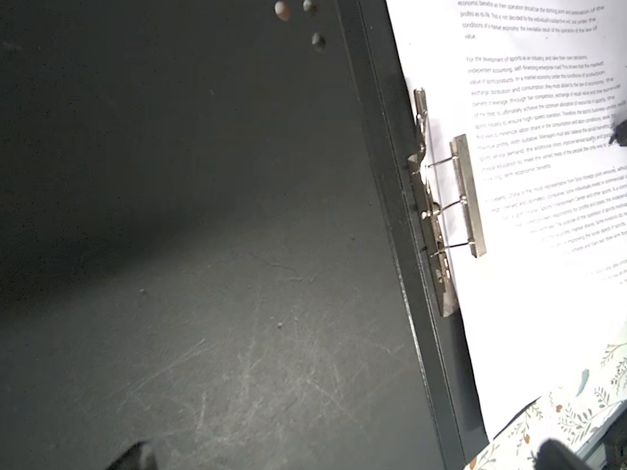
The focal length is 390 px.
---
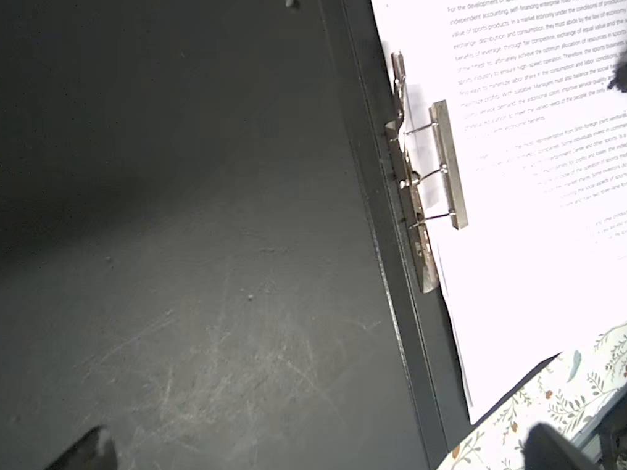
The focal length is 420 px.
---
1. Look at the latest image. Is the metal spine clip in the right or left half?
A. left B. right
B.
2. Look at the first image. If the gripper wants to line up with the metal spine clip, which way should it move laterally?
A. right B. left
A.
